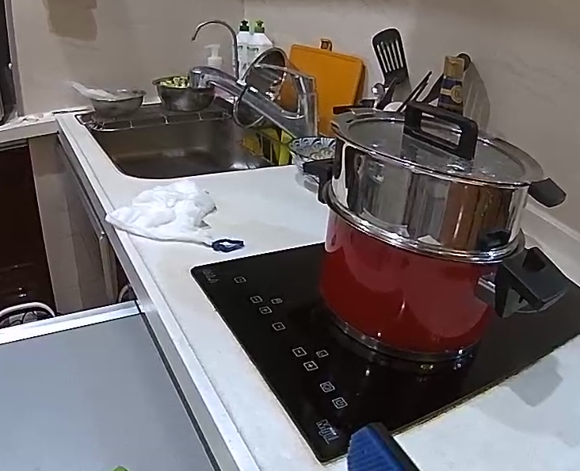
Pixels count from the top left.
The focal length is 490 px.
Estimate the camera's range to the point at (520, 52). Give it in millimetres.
roughly 704 mm
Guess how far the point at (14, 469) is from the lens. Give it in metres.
roughly 0.397 m
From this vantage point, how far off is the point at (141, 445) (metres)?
roughly 0.457 m
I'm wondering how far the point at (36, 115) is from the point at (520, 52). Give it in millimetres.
roughly 1250 mm
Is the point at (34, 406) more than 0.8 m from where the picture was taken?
no
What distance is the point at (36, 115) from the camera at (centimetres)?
roughly 126.2 cm
